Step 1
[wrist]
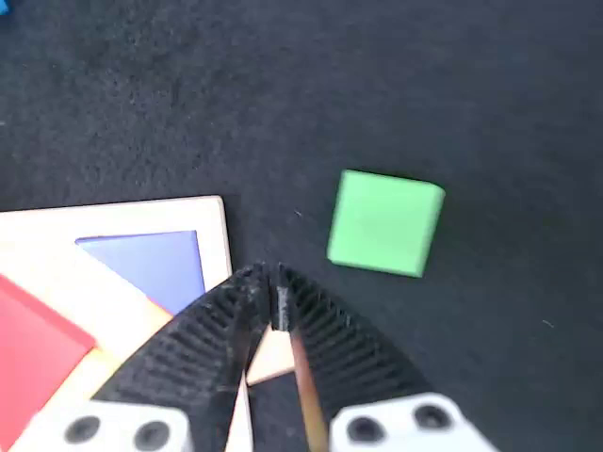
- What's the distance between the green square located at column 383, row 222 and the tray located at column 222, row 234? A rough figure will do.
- 6 cm
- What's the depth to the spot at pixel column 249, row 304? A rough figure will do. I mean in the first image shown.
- 11 cm
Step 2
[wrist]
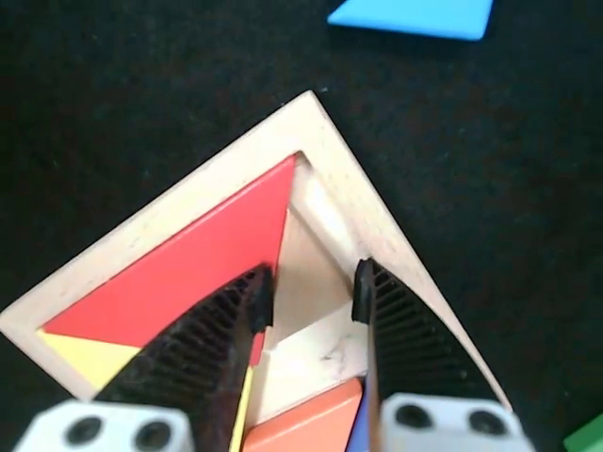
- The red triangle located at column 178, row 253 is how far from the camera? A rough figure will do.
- 12 cm
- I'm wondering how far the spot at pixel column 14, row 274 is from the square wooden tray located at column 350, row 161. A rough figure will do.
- 11 cm
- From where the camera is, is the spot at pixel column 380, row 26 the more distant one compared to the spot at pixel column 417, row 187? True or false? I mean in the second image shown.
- False
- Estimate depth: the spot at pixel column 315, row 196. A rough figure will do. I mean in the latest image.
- 12 cm
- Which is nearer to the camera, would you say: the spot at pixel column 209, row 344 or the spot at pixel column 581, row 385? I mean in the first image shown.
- The spot at pixel column 209, row 344
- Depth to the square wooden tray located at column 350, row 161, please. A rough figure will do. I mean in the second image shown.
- 11 cm
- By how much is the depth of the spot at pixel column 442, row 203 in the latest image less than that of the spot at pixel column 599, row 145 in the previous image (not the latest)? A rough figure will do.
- 5 cm
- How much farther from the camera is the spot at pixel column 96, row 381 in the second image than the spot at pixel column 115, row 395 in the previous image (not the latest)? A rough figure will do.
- 6 cm
